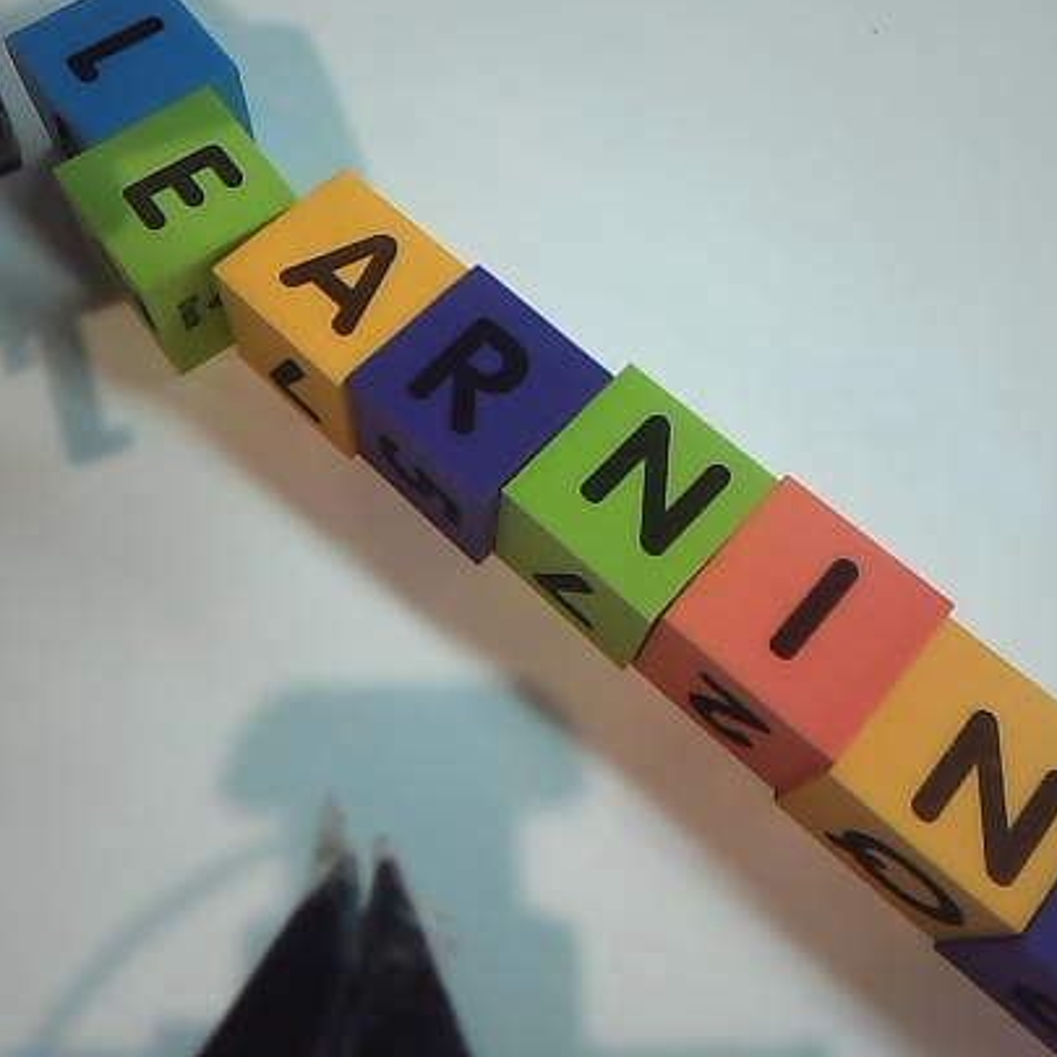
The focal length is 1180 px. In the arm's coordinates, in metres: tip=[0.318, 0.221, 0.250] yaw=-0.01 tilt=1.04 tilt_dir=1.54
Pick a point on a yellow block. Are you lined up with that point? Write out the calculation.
Yellow block: pixel (969, 789)
Going straight down, the gripper lands at: (413, 1002)
Gap right in the image ≈ 0.126 m
Gap up in the image ≈ 0.044 m
Image right, in the arm's axes = (cos(yaw), sin(yaw)) = (cos(-0.01), sin(-0.01)) = (1.000, -0.010)
Image up, in the arm's axes = (-sin(yaw), cos(yaw)) = (0.010, 1.000)
Move = gap right · image right + gap up · image up = 0.126 · (1.000, -0.010) + 0.044 · (0.010, 1.000) = (0.126, 0.043) m
Goal = tip + move = (0.318, 0.221) + (0.126, 0.043) = (0.444, 0.264) m
Distance to move = √(0.126² + 0.043²) = 0.133 m
Lined up (within 0.02 m)? 0.133 ≥ 0.02, so no
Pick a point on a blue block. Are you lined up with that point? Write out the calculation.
Blue block: pixel (476, 384)
Going straight down, the gripper lands at: (413, 1002)
Gap right in the image ≈ 0.012 m
Gap up in the image ≈ 0.142 m
Image right, in the arm's axes = (cos(yaw), sin(yaw)) = (cos(-0.01), sin(-0.01)) = (1.000, -0.010)
Image up, in the arm's axes = (-sin(yaw), cos(yaw)) = (0.010, 1.000)
Move = gap right · image right + gap up · image up = 0.012 · (1.000, -0.010) + 0.142 · (0.010, 1.000) = (0.013, 0.142) m
Goal = tip + move = (0.318, 0.221) + (0.013, 0.142) = (0.331, 0.363) m
Distance to move = √(0.013² + 0.142²) = 0.143 m
Lined up (within 0.02 m)? 0.143 ≥ 0.02, so no
